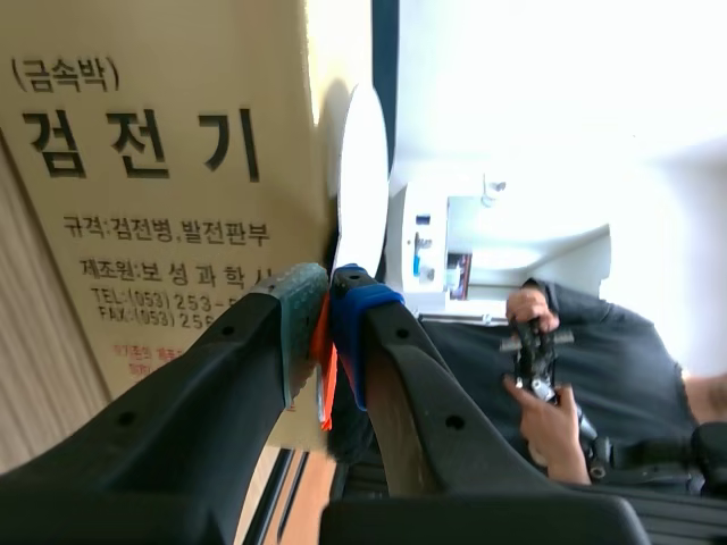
Prompt: Does the point at [28, 55] or the point at [404, 352] sit farther from the camera?
Response: point at [28, 55]

Prompt: What's the distance to the box at [149, 170] from the camera position (centimeters)? Number only.
Response: 13.0

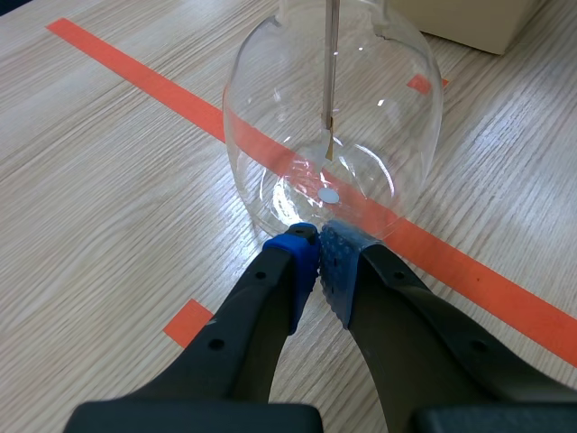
Prompt: Does the point at [128, 212] or the point at [495, 248] sit farther from the camera?
Response: point at [128, 212]

Prompt: What's the distance to the point at [516, 47] from the camera position (centimeters)? Number only.
Response: 25.2

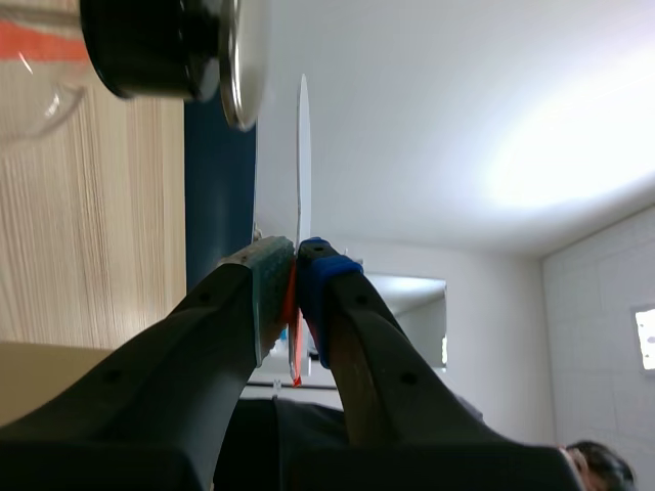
Prompt: Does the point at [96, 277] or the cap at [230, 60] sit farther from the camera?
Response: point at [96, 277]

Prompt: What's the distance to the point at [530, 337] from the camera position (centimeters)? Number only.
Response: 258.1

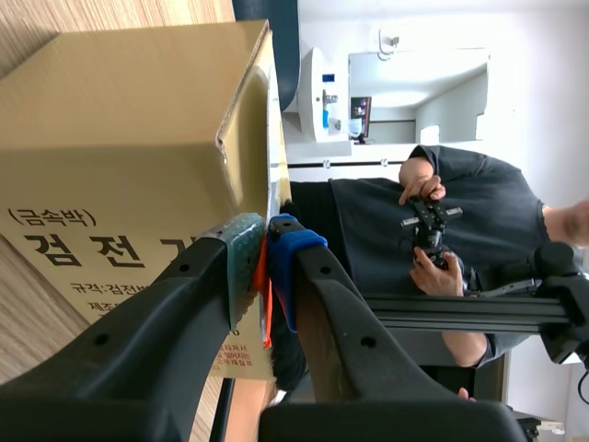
Prompt: Does the point at [323, 355] or the person at [387, 230] sit farther from the camera?
Response: person at [387, 230]

Prompt: What's the distance to the point at [330, 63] from the camera position (centimeters)? Number only.
Response: 239.9

